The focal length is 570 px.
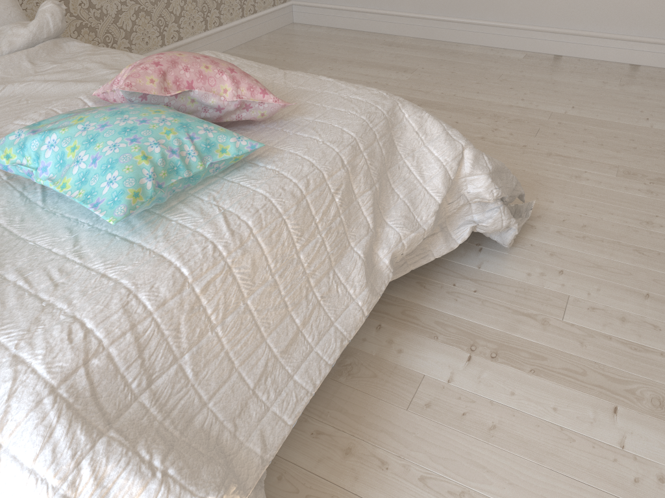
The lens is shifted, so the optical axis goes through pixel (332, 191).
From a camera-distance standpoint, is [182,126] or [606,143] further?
[606,143]

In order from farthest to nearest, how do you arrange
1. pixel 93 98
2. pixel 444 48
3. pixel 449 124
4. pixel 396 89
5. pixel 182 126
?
pixel 444 48 → pixel 396 89 → pixel 449 124 → pixel 93 98 → pixel 182 126

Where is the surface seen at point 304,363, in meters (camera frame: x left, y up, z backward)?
(0.05, -0.31, -1.03)

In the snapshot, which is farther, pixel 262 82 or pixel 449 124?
pixel 449 124

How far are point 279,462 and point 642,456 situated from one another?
2.38 feet

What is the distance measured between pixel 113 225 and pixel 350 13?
3339 millimetres

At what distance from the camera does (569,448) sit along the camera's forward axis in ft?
3.81

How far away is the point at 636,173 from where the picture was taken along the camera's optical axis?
2.16 m

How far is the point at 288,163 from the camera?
118 centimetres

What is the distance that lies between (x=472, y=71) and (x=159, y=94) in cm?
242

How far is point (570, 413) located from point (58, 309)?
1043mm

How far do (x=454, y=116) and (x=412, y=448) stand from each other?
1.78 meters

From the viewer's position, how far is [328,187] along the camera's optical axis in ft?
3.93

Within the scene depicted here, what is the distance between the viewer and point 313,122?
1.35 meters

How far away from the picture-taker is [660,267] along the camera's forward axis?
167 cm

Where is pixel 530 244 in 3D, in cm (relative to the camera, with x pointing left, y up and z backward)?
(-62, -16, -178)

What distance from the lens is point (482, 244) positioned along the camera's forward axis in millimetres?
1779

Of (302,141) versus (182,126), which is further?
(302,141)

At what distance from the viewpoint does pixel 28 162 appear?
1023 millimetres

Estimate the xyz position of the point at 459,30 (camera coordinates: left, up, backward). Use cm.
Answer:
(-82, 104, -370)

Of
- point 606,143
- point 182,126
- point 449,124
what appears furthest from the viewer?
point 449,124

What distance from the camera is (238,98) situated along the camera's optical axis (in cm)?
124

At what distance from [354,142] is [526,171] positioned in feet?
3.68
